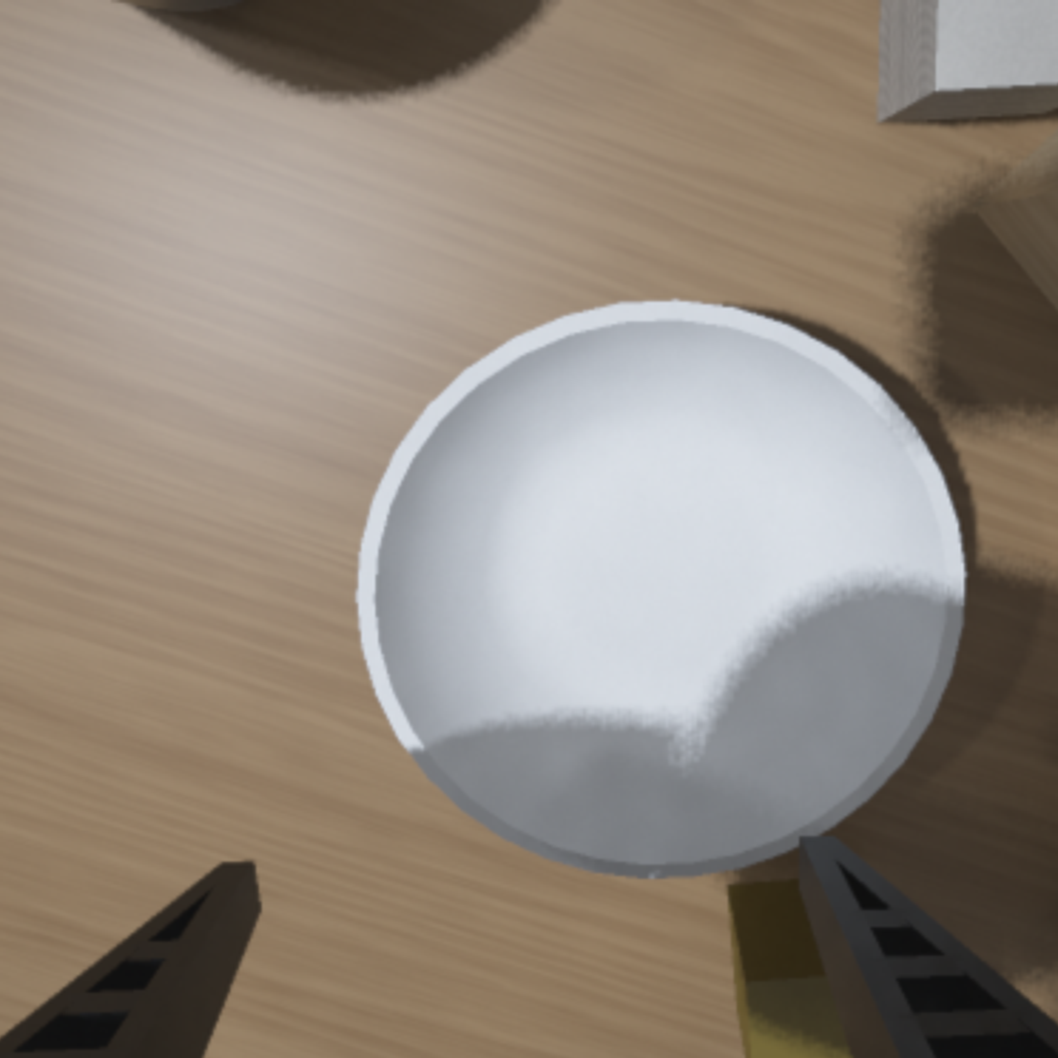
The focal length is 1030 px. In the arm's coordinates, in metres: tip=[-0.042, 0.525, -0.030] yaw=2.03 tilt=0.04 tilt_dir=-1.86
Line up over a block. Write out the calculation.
Block: at (999, 55)
Spot straight below the gripper: (553, 685)
Gap right in the image ≈ 0.073 m
Gap up in the image ≈ 0.108 m
Image right, in the arm's axes = (cos(yaw), sin(yaw)) = (cos(2.03), sin(2.03)) = (-0.443, 0.896)
Image up, in the arm's axes = (-sin(yaw), cos(yaw)) = (-0.896, -0.443)
Move = gap right · image right + gap up · image up = 0.073 · (-0.443, 0.896) + 0.108 · (-0.896, -0.443) = (-0.129, 0.018) m
Goal = tip + move = (-0.042, 0.525) + (-0.129, 0.018) = (-0.171, 0.543) m
Length of the move = √((-0.129)² + 0.018²) = 0.130 m
Already lined up (within 0.02 m)? 0.130 ≥ 0.02, so no
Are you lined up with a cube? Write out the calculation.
Cube: at (783, 994)
Spot straight below the gripper: (553, 685)
Gap right in the image ≈ 0.042 m
Gap up in the image ≈ -0.054 m
Image right, in the arm's axes = (cos(yaw), sin(yaw)) = (cos(2.03), sin(2.03)) = (-0.443, 0.896)
Image up, in the arm's axes = (-sin(yaw), cos(yaw)) = (-0.896, -0.443)
Move = gap right · image right + gap up · image up = 0.042 · (-0.443, 0.896) + (-0.054) · (-0.896, -0.443) = (0.030, 0.062) m
Goal = tip + move = (-0.042, 0.525) + (0.030, 0.062) = (-0.012, 0.587) m
Length of the move = √(0.030² + 0.062²) = 0.069 m
Lined up (within 0.02 m)? 0.069 ≥ 0.02, so no
